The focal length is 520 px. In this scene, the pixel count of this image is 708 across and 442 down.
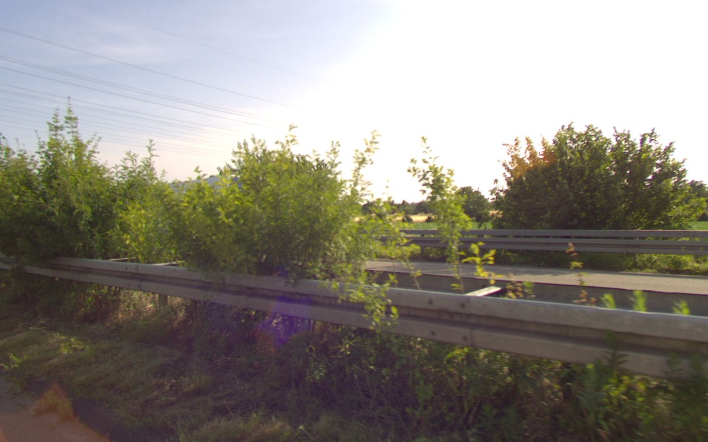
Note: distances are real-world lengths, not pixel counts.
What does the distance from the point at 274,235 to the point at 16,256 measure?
16.9 ft

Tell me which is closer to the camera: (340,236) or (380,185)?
(380,185)

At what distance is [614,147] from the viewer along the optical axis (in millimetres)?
14800

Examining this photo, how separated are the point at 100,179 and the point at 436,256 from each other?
17.1ft

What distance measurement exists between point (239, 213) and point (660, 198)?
43.8 ft

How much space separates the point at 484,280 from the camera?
3.78m

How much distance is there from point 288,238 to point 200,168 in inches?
64.6

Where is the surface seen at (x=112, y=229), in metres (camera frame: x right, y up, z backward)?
(-2.85, -0.10, -6.01)

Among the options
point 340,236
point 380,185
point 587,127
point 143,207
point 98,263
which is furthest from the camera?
point 587,127

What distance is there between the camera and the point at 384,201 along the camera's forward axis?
3396mm

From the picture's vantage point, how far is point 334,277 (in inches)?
433

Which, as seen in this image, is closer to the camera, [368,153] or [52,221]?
[368,153]

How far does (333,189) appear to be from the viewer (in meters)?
4.02

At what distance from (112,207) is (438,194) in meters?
4.77

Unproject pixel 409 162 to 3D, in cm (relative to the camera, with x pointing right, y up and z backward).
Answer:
(43, 44, -397)

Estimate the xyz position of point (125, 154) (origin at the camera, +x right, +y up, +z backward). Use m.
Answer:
(-3.09, 0.88, -6.90)

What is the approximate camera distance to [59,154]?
7017mm

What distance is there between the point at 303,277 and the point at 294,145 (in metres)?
7.32

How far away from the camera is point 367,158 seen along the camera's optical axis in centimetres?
401

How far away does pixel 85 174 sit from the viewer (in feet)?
21.5

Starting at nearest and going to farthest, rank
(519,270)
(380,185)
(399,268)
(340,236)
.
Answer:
(519,270)
(380,185)
(340,236)
(399,268)

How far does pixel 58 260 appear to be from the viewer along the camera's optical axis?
7.05m

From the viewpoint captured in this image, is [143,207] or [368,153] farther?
[143,207]
